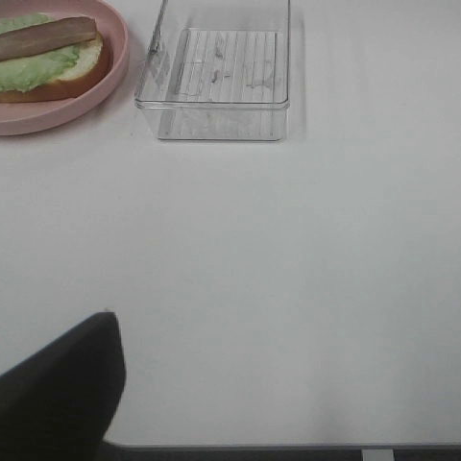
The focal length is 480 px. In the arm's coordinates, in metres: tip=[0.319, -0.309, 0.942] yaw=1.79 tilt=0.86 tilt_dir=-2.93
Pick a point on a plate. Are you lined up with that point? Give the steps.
Plate: at (22, 117)
Where the gripper would land if lowered vertically: (285, 422)
Gap right in the picture ≈ -0.232 m
Gap up in the picture ≈ 0.246 m
Picture right, in the arm's axes = (cos(yaw), sin(yaw)) = (cos(1.79), sin(1.79)) = (-0.217, 0.976)
Picture up, in the arm's axes = (-sin(yaw), cos(yaw)) = (-0.976, -0.217)
Move = gap right × picture right + gap up × picture up = -0.232 × (-0.217, 0.976) + 0.246 × (-0.976, -0.217) = (-0.190, -0.280) m
Goal = tip + move = (0.319, -0.309) + (-0.190, -0.280) = (0.129, -0.589) m
Length of the move = √((-0.190)² + (-0.280)²) = 0.338 m
Lined up (within 0.02 m)? 0.338 ≥ 0.02, so no
